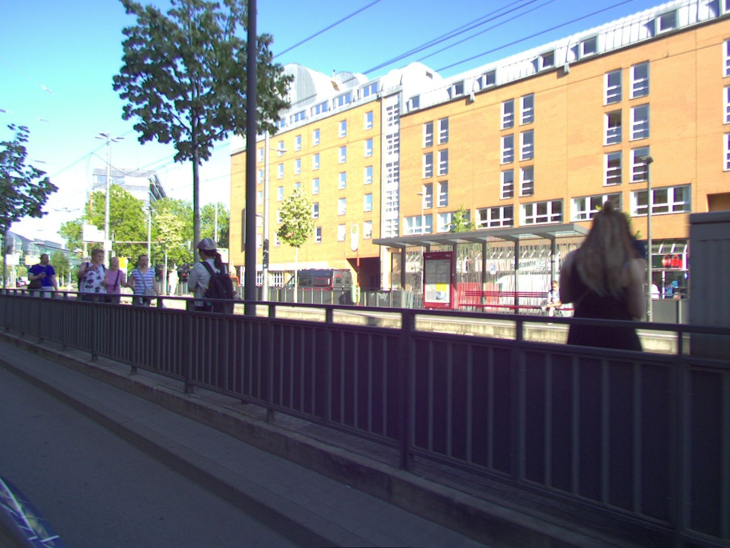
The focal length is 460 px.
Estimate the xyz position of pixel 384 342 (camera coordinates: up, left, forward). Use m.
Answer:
(-1.65, -0.51, 11.34)

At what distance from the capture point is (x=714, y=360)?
859 centimetres

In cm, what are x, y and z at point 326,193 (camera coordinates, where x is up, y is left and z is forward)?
(871, 421, 5090)

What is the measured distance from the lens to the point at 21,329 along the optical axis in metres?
9.46

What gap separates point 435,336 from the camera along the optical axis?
12.5 m

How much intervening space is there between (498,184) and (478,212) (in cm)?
278

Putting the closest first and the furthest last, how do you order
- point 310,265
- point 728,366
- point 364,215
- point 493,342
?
point 728,366, point 493,342, point 364,215, point 310,265

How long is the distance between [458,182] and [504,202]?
476 cm

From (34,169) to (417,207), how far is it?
104ft

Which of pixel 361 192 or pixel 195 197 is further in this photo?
pixel 361 192

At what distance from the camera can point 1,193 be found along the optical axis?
44.6 ft

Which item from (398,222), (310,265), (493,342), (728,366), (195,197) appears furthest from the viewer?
(310,265)

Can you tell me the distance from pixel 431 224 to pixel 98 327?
3704 cm

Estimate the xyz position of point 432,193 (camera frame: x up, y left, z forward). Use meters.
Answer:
(7.48, -6.52, 43.61)

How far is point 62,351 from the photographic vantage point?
754cm

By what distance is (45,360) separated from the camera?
7.64 metres

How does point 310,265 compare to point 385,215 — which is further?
point 310,265

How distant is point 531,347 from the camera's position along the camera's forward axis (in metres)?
10.6

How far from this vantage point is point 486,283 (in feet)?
51.4

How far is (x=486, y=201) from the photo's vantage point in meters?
37.3

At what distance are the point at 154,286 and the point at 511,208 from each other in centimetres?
3398

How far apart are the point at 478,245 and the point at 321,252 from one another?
1431 inches
